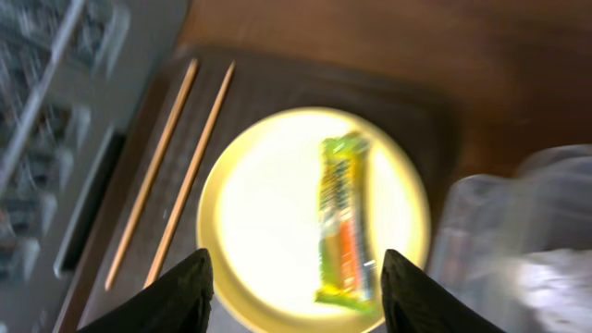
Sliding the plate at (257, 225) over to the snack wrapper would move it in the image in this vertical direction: down.
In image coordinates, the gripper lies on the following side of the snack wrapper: left.
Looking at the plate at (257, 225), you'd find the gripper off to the right in this shot.
